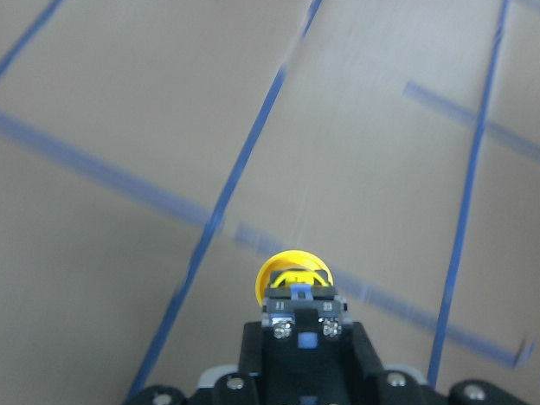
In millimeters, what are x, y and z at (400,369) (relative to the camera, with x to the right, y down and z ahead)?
(37, 47, 114)

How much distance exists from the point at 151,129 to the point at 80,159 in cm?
6.7

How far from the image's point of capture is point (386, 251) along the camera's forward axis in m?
0.380

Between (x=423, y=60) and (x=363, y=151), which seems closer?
(x=363, y=151)

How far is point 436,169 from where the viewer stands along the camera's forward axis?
1.379 ft

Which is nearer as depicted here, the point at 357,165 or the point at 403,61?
the point at 357,165

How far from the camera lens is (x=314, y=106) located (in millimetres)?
412

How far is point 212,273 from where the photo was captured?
341 mm

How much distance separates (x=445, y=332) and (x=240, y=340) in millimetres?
189

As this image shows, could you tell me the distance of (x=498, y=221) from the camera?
41.7cm

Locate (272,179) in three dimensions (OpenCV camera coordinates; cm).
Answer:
(0.2, -2.2, 37.8)

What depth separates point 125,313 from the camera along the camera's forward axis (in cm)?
31.8

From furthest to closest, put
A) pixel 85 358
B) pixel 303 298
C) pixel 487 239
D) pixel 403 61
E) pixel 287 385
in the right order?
1. pixel 403 61
2. pixel 487 239
3. pixel 85 358
4. pixel 303 298
5. pixel 287 385

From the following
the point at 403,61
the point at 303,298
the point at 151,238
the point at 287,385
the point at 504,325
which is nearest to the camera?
the point at 287,385

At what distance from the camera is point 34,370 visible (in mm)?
294

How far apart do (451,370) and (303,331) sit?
0.964 feet

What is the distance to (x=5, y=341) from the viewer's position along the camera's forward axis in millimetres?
295

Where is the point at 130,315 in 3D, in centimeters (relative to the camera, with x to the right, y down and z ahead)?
(-11.1, 9.0, 31.8)

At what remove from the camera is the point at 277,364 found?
0.408ft

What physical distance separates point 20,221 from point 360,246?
29.2cm

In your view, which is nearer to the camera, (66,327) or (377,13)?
(66,327)

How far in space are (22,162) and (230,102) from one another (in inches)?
7.47

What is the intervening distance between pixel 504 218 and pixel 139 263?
365mm
